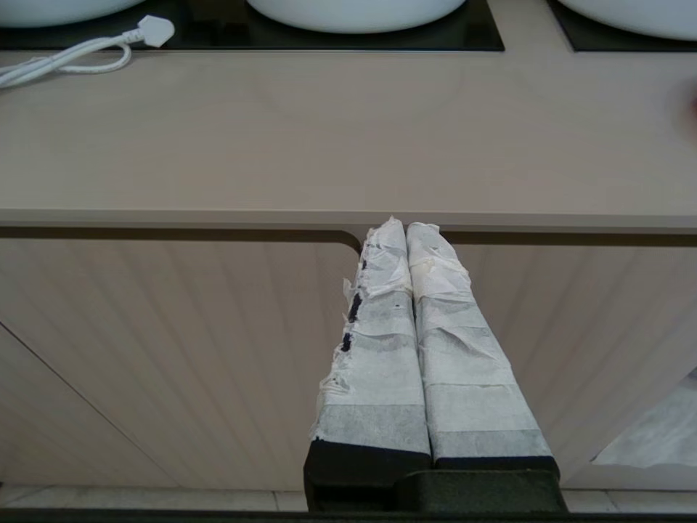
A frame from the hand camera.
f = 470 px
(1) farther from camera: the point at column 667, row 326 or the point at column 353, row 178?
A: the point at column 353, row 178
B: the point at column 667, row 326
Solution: B
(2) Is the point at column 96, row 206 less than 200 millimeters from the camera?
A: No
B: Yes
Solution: A
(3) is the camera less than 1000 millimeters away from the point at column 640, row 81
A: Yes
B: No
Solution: A
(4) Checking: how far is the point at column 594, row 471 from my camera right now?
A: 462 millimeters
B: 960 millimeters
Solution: B
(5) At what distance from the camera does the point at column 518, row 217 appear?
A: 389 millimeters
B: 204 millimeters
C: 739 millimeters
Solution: A
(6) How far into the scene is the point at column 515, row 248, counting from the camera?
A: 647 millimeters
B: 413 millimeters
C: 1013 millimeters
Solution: B
